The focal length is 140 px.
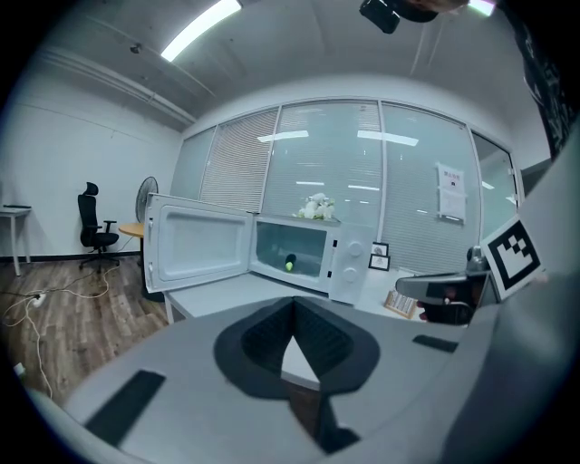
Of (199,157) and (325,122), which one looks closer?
(325,122)

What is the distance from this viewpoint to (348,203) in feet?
3.473

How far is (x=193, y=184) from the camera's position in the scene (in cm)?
177.4

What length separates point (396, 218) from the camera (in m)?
0.929

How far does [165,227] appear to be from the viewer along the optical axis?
0.865 ft

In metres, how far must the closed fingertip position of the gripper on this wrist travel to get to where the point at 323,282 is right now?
0.358

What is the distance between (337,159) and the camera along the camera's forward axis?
1.088 metres

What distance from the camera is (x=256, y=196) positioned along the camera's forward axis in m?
1.359

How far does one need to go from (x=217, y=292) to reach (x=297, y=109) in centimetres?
180.6

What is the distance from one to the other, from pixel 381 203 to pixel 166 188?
329.1 cm

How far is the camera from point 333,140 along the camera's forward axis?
1098mm

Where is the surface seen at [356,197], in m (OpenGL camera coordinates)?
(0.535, 0.279, -1.037)

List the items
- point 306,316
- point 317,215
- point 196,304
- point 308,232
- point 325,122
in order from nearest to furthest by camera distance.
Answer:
1. point 306,316
2. point 196,304
3. point 317,215
4. point 308,232
5. point 325,122

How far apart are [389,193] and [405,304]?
3.060 ft

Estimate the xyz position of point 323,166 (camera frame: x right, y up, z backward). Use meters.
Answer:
(0.284, 0.577, -1.131)

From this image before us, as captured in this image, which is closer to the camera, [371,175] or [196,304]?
[196,304]

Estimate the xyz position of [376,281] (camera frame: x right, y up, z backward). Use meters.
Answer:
(0.451, -0.266, -0.630)

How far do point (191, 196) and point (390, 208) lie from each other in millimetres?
2471

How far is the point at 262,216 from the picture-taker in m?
0.525

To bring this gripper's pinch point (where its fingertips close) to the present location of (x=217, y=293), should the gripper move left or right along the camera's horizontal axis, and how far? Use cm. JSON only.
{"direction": "left", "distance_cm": 22.2}

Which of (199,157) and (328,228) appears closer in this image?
(328,228)

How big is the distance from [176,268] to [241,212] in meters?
0.274

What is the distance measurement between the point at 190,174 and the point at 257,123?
1.339m

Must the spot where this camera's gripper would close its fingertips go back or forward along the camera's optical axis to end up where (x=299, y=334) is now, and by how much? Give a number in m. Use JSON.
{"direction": "back", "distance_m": 0.018}

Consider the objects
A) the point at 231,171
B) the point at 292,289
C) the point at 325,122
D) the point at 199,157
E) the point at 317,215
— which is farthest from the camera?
the point at 199,157

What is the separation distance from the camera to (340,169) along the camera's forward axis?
1.080 m

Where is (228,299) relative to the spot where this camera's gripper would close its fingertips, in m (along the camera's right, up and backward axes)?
(-0.179, -0.136, -0.225)
